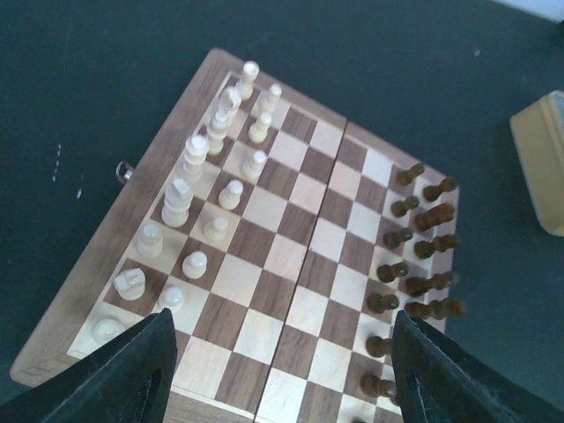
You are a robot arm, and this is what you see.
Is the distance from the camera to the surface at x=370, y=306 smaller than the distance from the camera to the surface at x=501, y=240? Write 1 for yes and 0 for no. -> 1
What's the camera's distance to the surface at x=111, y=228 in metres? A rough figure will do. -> 0.23 m from the camera.
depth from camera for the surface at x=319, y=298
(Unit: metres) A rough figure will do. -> Approximately 0.27 m.
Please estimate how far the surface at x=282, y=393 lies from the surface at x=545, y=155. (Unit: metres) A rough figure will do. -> ~0.44 m
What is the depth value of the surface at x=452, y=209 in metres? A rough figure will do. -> 0.30 m from the camera.
